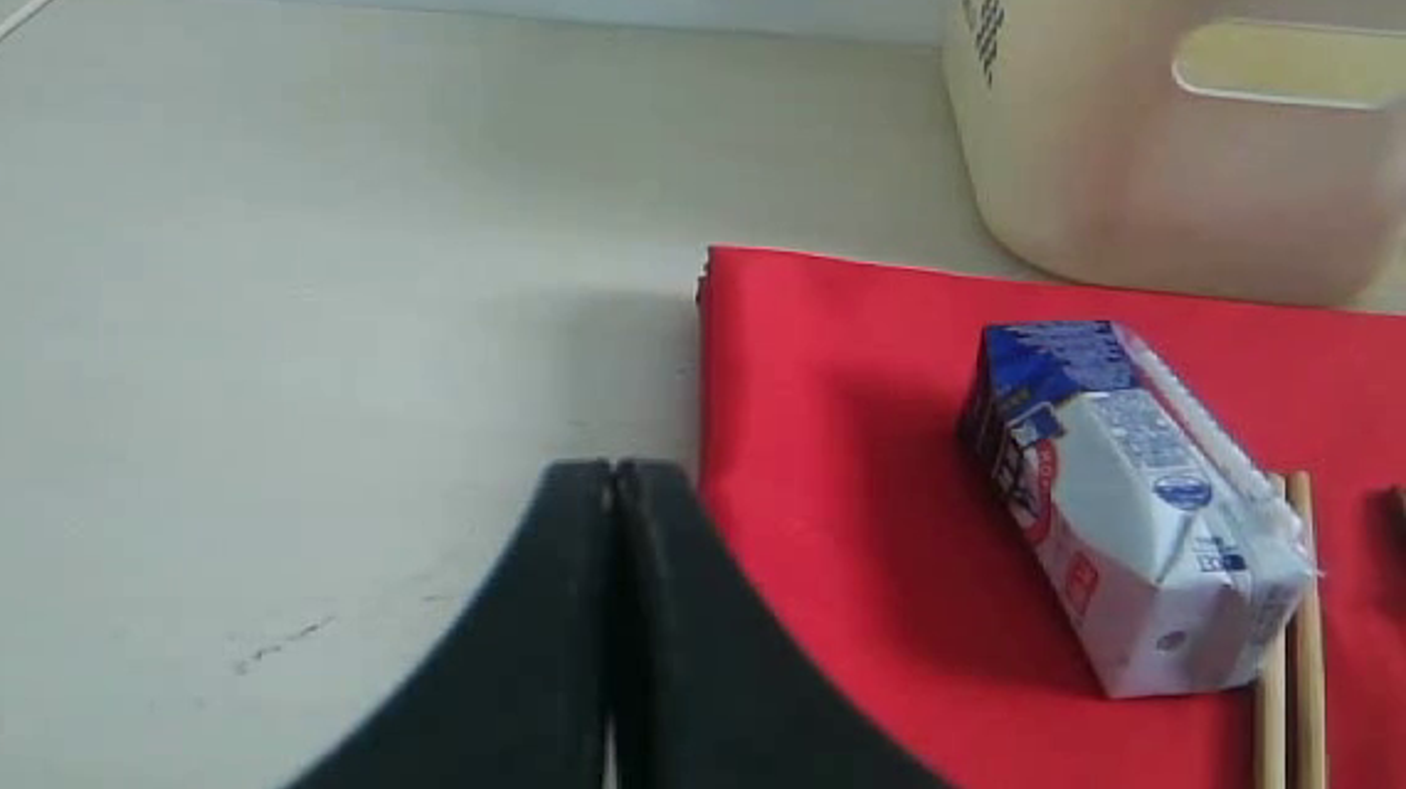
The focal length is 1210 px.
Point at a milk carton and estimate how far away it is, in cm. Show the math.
Position in the image: (1128, 501)
Edge pixels: (1034, 551), (1238, 441)
Size in pixels = sqrt((1238 - 1034)^2 + (551 - 441)^2) = 232 px
Actual size ≈ 6.1 cm
Depth = focal length * actual size / size in pixels = 1210 * 6.1 / 232 = 31.8 cm
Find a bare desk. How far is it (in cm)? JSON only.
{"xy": [272, 257], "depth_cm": 48.2}
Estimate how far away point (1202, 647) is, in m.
0.31
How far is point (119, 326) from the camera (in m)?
0.44
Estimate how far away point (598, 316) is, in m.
0.46
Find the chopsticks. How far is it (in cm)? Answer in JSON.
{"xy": [1311, 726], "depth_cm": 30.7}
